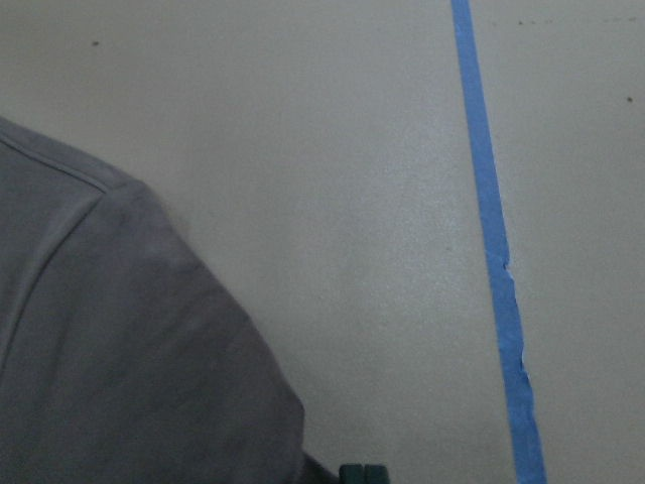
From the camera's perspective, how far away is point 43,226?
22.4cm

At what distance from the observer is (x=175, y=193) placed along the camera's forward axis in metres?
0.228

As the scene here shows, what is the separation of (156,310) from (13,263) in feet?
0.249

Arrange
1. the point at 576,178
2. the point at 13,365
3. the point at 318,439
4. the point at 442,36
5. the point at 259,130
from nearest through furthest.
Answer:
the point at 318,439
the point at 13,365
the point at 576,178
the point at 259,130
the point at 442,36

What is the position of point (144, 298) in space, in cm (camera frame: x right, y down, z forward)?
(-7.8, 2.6, 20.3)

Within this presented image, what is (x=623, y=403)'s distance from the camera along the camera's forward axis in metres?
0.171

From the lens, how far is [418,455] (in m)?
0.168

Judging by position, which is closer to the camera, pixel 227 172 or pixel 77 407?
pixel 77 407

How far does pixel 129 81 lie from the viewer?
26.5 centimetres

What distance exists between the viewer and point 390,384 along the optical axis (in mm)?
180

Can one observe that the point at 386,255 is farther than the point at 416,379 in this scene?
Yes

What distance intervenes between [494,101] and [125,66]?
0.682 ft

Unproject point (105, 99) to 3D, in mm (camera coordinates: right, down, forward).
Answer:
(-122, -79, 260)

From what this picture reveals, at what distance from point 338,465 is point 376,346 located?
0.046 m

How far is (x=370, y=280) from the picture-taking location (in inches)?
7.89

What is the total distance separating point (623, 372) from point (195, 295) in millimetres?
174

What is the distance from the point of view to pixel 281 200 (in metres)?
0.222

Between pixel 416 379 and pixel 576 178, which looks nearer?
pixel 416 379

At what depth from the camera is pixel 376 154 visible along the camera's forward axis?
0.230m

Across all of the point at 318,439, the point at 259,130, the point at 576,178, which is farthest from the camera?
the point at 259,130

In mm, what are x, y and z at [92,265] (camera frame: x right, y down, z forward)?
(-105, 12, 212)

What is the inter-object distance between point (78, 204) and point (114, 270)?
0.143 ft

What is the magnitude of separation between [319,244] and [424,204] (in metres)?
0.052
